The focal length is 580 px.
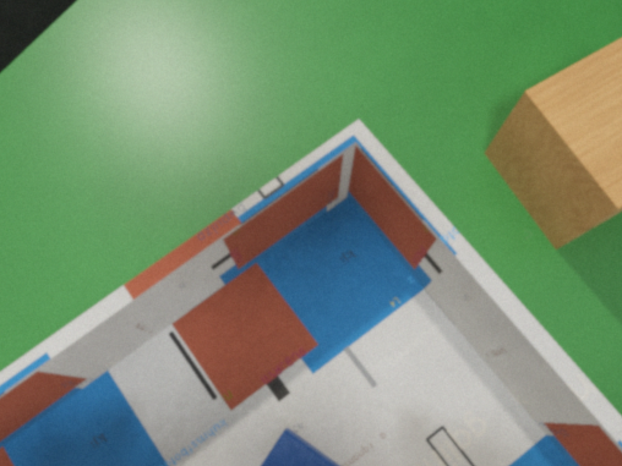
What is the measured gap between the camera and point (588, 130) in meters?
0.234

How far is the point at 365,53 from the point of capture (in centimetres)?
31.2

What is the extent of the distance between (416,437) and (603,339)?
0.314 feet

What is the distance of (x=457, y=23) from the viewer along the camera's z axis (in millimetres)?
317

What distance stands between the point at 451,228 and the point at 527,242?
0.270 ft

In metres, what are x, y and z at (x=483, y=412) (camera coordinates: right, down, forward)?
(0.075, 0.078, 0.255)

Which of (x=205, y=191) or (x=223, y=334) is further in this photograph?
(x=205, y=191)

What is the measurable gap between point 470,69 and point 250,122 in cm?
11.8

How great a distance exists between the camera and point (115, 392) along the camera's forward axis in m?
0.257

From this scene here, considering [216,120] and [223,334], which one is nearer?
[223,334]

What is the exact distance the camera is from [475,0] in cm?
32.1

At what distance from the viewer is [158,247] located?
28.0 centimetres

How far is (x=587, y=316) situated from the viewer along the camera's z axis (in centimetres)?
27.1

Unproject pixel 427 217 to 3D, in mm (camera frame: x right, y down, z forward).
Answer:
(43, -6, 218)

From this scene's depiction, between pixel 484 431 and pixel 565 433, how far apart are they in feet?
0.110

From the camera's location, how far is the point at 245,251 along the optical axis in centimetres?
24.9

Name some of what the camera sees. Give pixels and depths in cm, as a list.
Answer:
- bin [310,351]: 26.3 cm
- cube [590,138]: 23.3 cm
